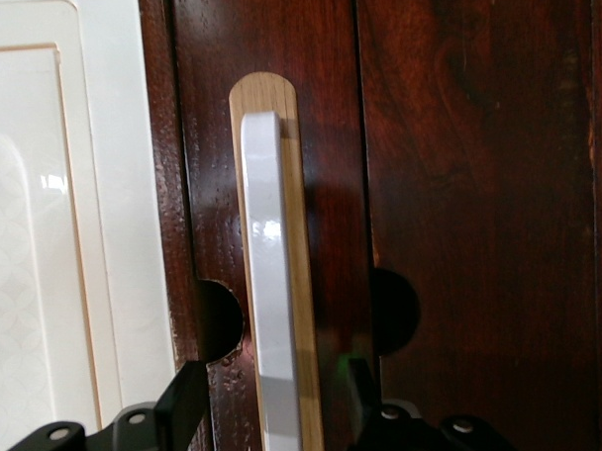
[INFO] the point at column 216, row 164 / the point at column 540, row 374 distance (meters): 0.174
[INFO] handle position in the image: column 272, row 317
